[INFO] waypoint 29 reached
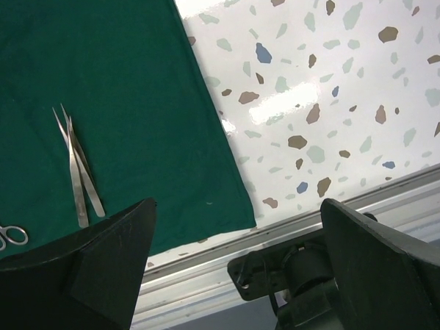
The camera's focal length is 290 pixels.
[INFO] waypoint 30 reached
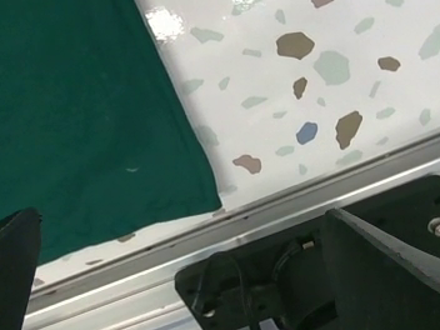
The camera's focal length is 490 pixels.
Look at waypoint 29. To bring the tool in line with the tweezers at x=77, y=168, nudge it left.
